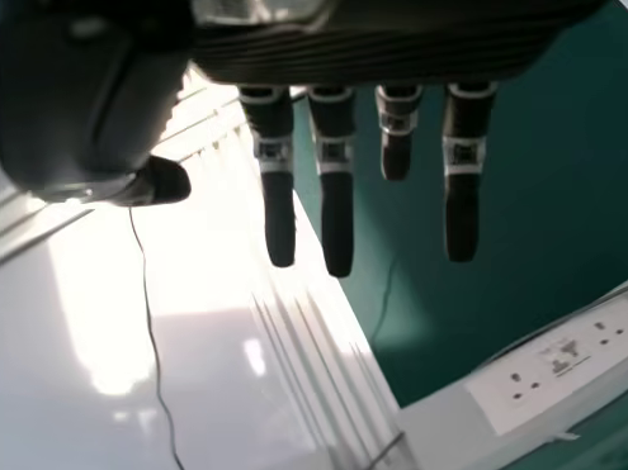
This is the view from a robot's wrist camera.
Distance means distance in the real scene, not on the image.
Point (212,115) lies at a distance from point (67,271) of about 32.8 cm.
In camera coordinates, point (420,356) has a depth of 55.8 cm.
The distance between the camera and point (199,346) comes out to 61.7 cm.
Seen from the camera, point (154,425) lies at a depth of 59.2 cm.
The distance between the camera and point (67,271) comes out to 68.9 cm.
